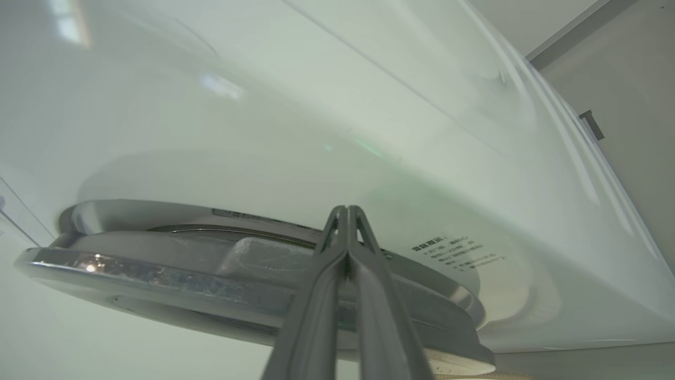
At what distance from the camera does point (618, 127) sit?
1.520 ft

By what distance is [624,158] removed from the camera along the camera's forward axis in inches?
17.16

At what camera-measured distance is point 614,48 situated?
528 mm

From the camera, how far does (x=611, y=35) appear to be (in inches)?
21.15
